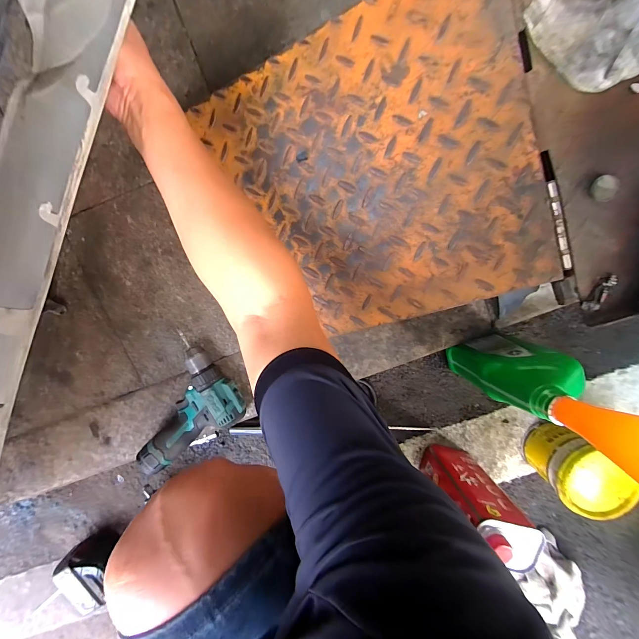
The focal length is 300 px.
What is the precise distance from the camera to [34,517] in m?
0.58

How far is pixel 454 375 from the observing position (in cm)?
57.1

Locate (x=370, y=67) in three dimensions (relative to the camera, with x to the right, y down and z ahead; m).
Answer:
(0.059, -0.292, 0.353)

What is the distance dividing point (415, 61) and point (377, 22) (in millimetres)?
61

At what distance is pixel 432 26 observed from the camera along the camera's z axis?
0.33m

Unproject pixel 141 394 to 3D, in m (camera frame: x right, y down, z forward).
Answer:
(-0.318, 0.136, 0.518)

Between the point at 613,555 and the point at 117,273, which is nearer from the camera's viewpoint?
the point at 117,273

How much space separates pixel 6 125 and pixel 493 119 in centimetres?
47.9

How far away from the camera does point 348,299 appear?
42.4 cm

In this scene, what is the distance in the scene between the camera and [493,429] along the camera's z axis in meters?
0.59

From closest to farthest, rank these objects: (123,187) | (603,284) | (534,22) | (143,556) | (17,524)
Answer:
1. (143,556)
2. (534,22)
3. (603,284)
4. (123,187)
5. (17,524)

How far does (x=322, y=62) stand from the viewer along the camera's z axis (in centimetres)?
36.5

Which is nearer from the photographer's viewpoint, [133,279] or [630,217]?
[630,217]

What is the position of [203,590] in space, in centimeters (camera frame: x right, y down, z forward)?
(-7.8, 18.2, 19.3)

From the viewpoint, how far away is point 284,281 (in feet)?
0.85

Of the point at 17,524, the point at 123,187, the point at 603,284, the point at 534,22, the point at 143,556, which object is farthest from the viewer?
the point at 17,524

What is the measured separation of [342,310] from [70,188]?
12.52 inches

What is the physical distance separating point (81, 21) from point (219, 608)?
463 mm

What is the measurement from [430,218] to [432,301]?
105mm

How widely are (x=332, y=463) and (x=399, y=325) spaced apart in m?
0.37

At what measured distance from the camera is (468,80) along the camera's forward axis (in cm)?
33.7

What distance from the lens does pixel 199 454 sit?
23.03 inches

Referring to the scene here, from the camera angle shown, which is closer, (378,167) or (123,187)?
(378,167)
